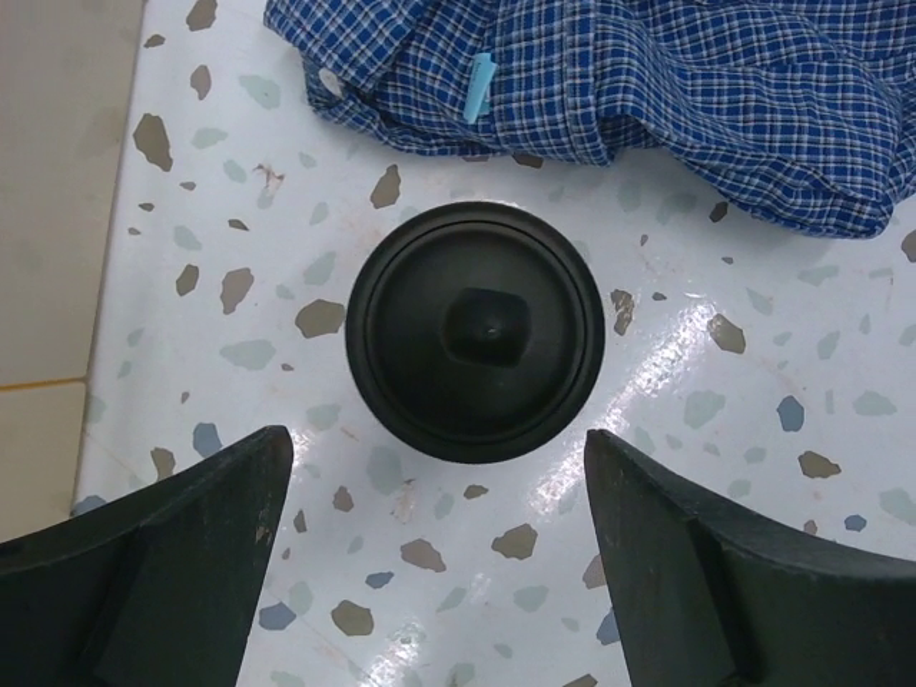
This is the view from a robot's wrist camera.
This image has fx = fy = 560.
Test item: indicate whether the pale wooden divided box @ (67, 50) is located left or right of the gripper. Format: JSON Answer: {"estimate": "left"}
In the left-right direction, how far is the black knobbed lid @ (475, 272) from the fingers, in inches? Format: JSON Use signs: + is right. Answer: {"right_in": 0.4}
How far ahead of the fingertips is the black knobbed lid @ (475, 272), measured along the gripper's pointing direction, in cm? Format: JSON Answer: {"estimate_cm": 1.8}
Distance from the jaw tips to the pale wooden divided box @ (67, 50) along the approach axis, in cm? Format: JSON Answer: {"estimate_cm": 12.7}
